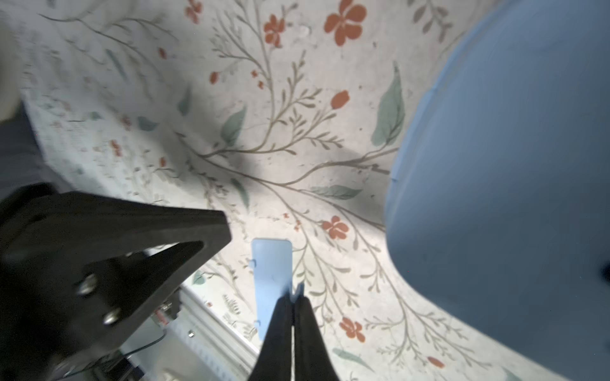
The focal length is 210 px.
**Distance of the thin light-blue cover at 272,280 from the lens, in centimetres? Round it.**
9 cm

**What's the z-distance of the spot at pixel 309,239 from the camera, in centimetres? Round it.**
14 cm

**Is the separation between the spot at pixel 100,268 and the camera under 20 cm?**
yep

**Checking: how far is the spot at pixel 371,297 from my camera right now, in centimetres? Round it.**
13 cm

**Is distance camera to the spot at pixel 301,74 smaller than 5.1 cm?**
nope

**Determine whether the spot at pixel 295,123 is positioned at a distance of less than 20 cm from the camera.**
yep

